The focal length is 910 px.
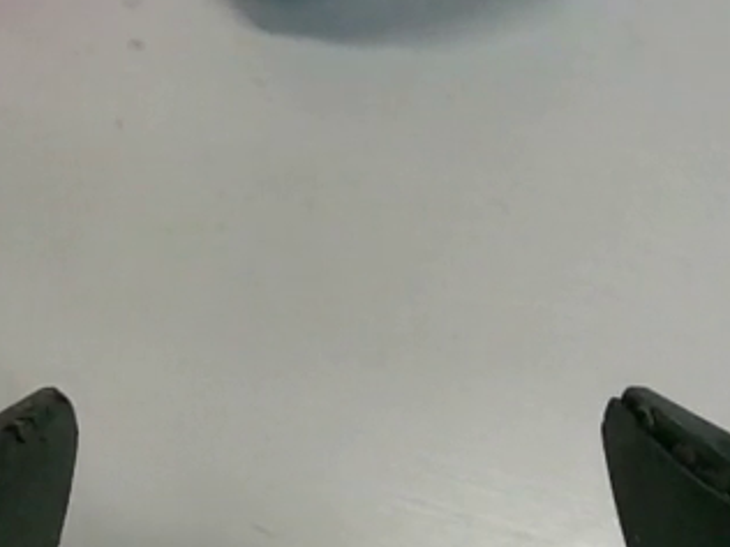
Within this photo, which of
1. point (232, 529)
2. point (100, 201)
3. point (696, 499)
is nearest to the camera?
point (696, 499)

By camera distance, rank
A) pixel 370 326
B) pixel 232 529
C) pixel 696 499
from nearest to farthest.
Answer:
pixel 696 499, pixel 232 529, pixel 370 326

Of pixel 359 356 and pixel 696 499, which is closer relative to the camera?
pixel 696 499

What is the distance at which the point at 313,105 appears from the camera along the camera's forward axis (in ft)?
1.46

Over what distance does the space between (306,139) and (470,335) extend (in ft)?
0.41

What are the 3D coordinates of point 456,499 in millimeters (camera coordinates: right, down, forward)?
(37, 93, 375)

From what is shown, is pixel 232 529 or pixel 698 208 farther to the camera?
pixel 698 208

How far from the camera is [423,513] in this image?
37.4 centimetres

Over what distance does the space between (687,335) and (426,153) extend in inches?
5.65

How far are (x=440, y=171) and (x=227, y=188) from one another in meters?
0.10

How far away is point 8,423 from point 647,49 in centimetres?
39.4

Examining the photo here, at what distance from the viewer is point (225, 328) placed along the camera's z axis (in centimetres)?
40.7

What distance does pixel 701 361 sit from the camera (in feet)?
1.28

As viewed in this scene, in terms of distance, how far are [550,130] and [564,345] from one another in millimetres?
105

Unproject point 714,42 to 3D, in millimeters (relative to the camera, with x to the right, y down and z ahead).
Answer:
(171, -113, 444)

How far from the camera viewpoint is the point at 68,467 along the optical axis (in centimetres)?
14.2

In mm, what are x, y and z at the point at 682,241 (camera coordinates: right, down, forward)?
(142, -15, 409)

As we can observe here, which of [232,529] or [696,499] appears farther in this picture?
[232,529]

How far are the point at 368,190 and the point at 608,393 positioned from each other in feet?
0.46

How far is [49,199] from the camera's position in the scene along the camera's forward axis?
43.5 cm

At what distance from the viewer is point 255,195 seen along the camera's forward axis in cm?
42.9

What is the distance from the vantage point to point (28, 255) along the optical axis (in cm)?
42.5

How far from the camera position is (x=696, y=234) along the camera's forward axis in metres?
0.41
